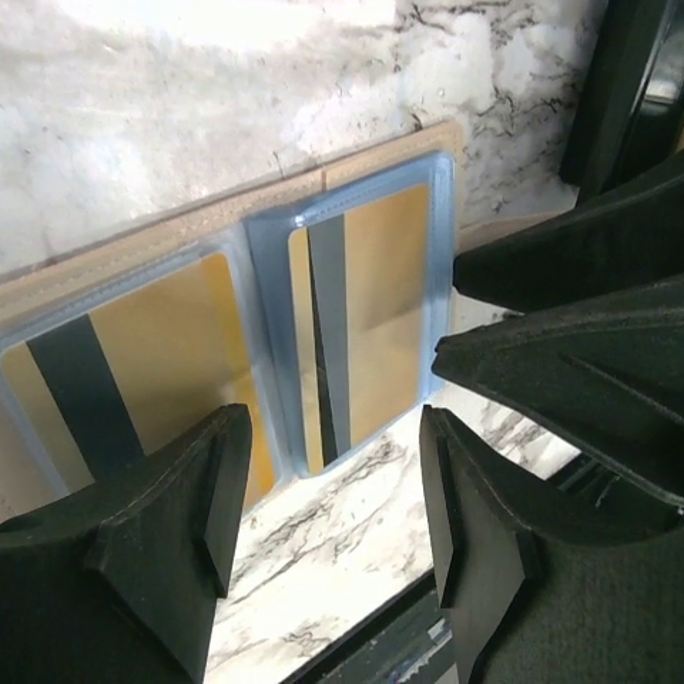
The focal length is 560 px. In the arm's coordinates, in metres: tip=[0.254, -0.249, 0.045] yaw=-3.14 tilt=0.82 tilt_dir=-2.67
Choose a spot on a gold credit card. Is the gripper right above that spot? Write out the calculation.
Gold credit card: pixel (116, 381)
Spot straight below the gripper: (280, 383)
Offset right in the picture ≈ -0.043 m
Offset up in the picture ≈ 0.018 m
Picture right, in the arm's axes = (cos(yaw), sin(yaw)) = (cos(-3.14), sin(-3.14)) = (-1.000, -0.002)
Picture up, in the arm's axes = (-sin(yaw), cos(yaw)) = (0.002, -1.000)
Move = offset right * picture right + offset up * picture up = -0.043 * (-1.000, -0.002) + 0.018 * (0.002, -1.000) = (0.043, -0.018) m
New position = tip + move = (0.254, -0.249) + (0.043, -0.018) = (0.297, -0.267) m
Distance to move = sqrt(0.043^2 + (-0.018)^2) = 0.047 m
Lined up (within 0.02 m)? 0.047 >= 0.02, so no
